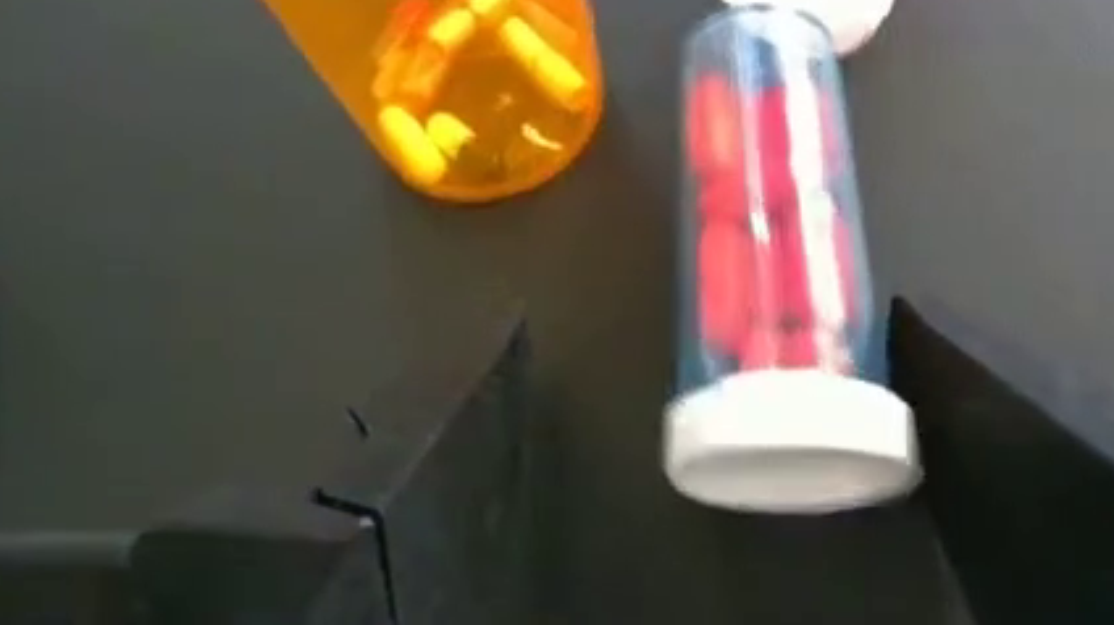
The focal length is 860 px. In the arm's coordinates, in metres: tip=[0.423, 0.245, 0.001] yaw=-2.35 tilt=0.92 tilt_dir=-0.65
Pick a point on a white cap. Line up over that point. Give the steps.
White cap: pixel (792, 439)
Going straight down, the gripper lands at: (730, 342)
Error right in the picture ~ 0.006 m
Error up in the picture ~ -0.018 m
Picture right, in the arm's axes = (cos(yaw), sin(yaw)) = (cos(-2.35), sin(-2.35)) = (-0.703, -0.711)
Picture up, in the arm's axes = (-sin(yaw), cos(yaw)) = (0.711, -0.703)
Move = error right * picture right + error up * picture up = 0.006 * (-0.703, -0.711) + (-0.018) * (0.711, -0.703) = (-0.017, 0.008) m
New position = tip + move = (0.423, 0.245) + (-0.017, 0.008) = (0.406, 0.253) m
Distance to move = sqrt((-0.017)**2 + 0.008**2) = 0.019 m
Lined up to begin with (within 0.02 m)? 0.019 < 0.02, so yes
